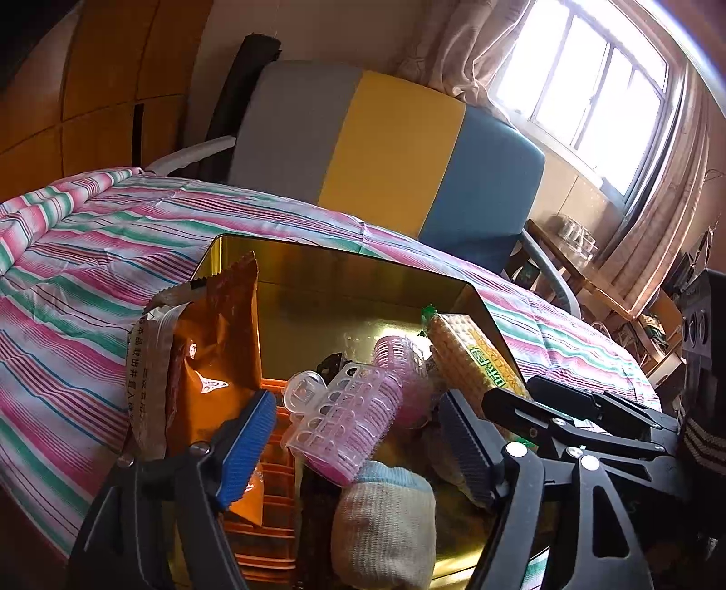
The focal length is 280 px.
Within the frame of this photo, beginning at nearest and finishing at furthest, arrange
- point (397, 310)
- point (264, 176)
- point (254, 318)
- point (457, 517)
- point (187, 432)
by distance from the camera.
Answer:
point (187, 432) < point (254, 318) < point (457, 517) < point (397, 310) < point (264, 176)

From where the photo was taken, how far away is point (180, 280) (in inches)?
9.35

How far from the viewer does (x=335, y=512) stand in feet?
0.38

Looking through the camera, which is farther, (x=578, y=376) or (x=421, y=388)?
(x=578, y=376)

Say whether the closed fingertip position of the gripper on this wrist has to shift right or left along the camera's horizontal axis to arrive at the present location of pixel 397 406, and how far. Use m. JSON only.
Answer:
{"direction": "right", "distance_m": 0.023}

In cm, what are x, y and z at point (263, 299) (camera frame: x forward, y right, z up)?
(25.5, -8.9, 1.7)

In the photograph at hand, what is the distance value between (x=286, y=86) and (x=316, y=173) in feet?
1.19

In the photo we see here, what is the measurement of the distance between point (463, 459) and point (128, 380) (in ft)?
0.48

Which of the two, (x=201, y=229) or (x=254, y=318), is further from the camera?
(x=201, y=229)

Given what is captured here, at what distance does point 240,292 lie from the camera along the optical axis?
10.5 cm

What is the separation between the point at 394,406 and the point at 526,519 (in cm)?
10.7

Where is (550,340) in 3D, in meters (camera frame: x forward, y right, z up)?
(0.379, 0.319, -0.039)

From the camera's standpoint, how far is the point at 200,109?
92.0 cm

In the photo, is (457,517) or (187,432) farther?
(457,517)

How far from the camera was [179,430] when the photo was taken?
0.08 metres

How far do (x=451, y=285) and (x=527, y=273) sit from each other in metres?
1.18

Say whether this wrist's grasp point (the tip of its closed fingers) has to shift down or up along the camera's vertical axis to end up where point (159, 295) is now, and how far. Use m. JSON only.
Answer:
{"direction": "up", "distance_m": 0.046}

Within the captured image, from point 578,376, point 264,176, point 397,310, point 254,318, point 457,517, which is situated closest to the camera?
point 254,318

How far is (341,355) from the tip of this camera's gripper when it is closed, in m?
0.06

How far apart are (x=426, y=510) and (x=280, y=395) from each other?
109 mm

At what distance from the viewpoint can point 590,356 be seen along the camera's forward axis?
0.40 meters

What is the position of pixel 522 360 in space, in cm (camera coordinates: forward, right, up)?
(32.0, 21.8, -5.7)

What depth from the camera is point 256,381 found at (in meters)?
0.11

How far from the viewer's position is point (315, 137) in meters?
0.79

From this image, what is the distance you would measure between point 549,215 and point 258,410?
1.54 metres

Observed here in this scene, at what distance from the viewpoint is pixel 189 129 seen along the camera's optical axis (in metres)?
0.98

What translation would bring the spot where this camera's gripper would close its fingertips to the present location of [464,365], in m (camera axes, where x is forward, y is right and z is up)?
(0.024, 0.064, 0.006)
